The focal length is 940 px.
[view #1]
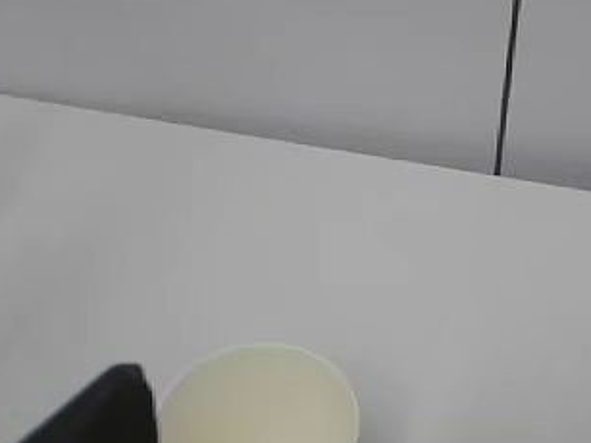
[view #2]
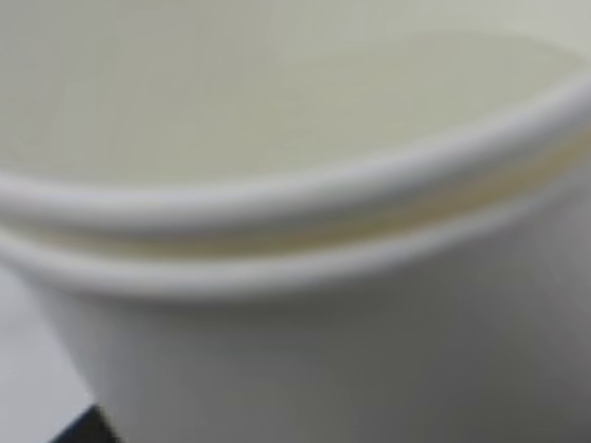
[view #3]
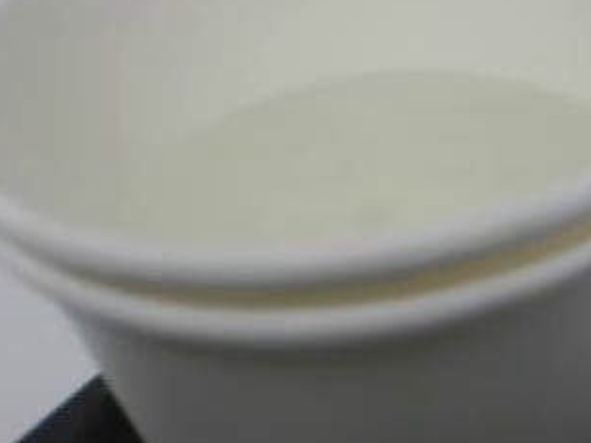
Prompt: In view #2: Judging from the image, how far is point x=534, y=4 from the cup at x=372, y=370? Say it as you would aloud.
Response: two inches

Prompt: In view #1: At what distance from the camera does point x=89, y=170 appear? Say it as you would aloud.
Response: twenty-four inches

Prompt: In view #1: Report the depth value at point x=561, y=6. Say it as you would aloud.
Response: twenty-one inches

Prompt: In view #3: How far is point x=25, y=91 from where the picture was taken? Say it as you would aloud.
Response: four inches

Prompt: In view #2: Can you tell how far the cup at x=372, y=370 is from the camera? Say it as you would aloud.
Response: three inches

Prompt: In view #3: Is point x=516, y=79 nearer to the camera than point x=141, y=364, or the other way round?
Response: point x=141, y=364

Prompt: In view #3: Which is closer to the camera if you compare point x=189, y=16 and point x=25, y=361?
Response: point x=189, y=16

